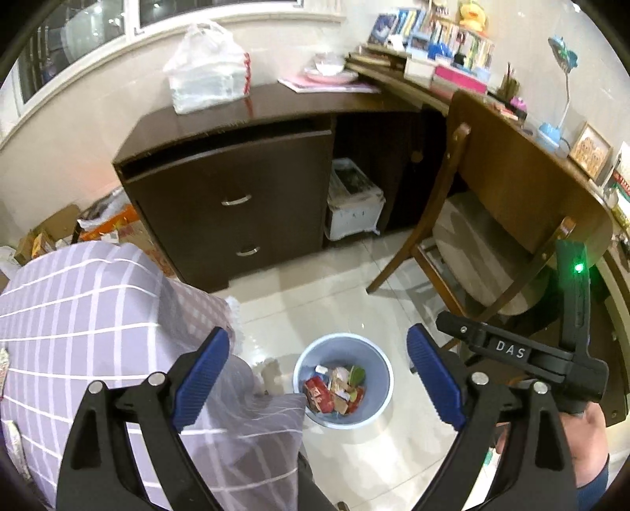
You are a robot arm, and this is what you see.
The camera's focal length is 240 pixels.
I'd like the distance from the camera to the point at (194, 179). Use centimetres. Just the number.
52.1
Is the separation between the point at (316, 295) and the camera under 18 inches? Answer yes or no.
No.
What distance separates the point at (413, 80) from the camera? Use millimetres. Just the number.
500
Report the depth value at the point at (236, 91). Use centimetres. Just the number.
55.8
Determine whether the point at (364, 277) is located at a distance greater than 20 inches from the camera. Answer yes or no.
Yes.
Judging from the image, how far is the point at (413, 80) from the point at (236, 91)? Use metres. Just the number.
0.514
